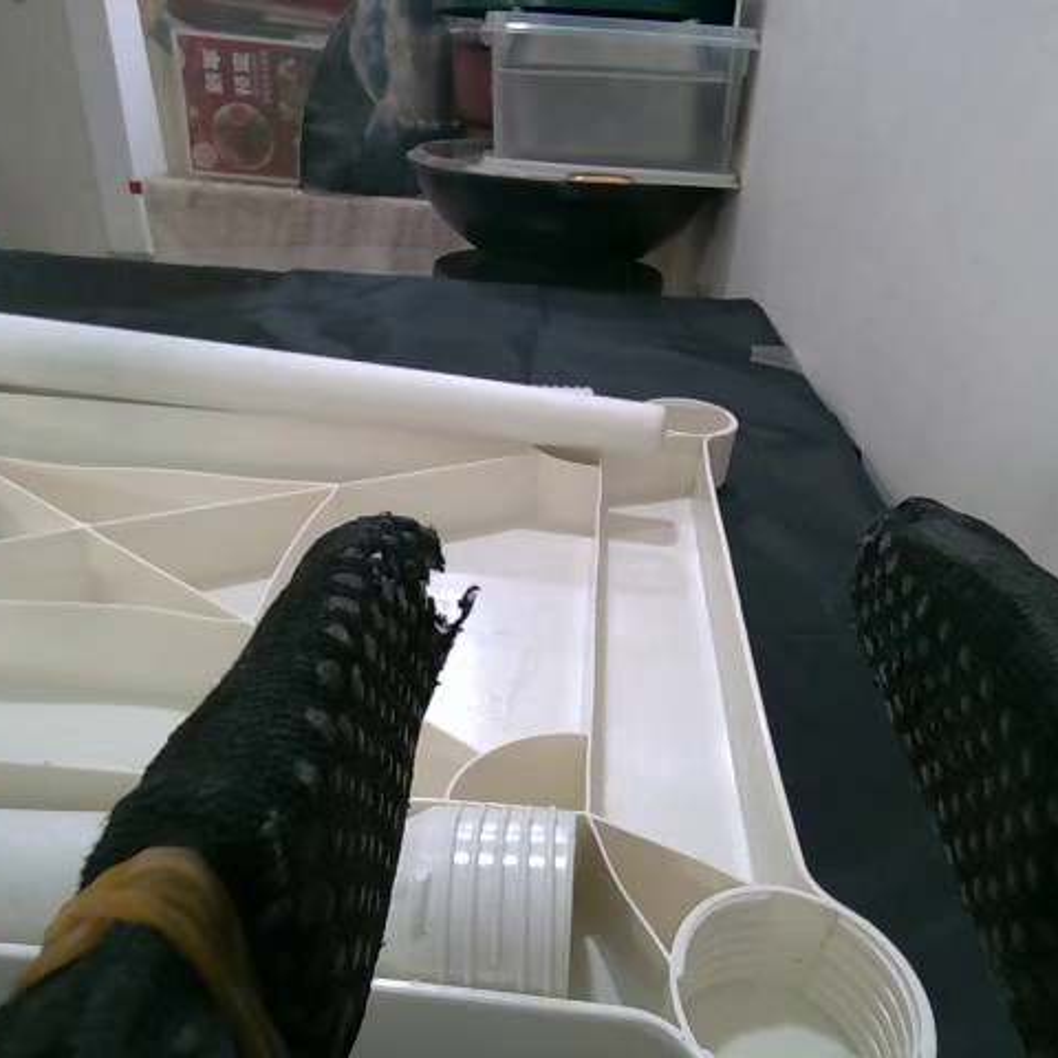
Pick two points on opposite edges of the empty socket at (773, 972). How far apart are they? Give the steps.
Physical size ≈ 5.1 cm
Opposite edges: (671, 972), (911, 972)
Size in the image = 911 − 671 = 240 px
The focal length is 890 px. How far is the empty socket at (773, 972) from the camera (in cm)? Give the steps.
Distance from the camera = focal length × physical size / size in the image = 890 × 5.1 / 240 = 18.9 cm
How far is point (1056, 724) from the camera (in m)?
0.064
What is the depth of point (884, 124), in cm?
51.6
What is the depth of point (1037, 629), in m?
0.069
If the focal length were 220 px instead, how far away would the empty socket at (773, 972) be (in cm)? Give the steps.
Distance from the camera = focal length × physical size / size in the image = 220 × 5.1 / 240 = 4.7 cm
